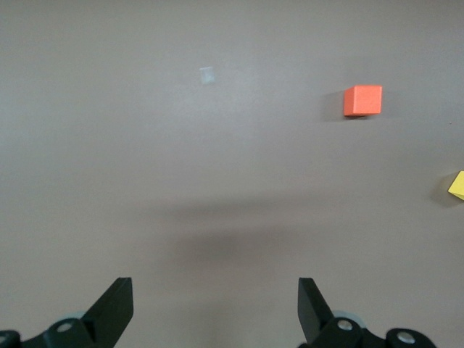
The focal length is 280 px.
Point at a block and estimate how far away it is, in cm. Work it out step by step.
Position in the image: (363, 98)
Endpoints: (362, 85), (362, 115)
Apparent size = 115 − 85 = 30 px
True size ≈ 5.3 cm
Distance from the camera = focal length × true size ÷ apparent size = 280 × 5.3 ÷ 30 = 49.5 cm
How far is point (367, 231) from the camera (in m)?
0.574
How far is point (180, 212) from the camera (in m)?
0.567
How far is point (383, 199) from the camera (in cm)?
56.5
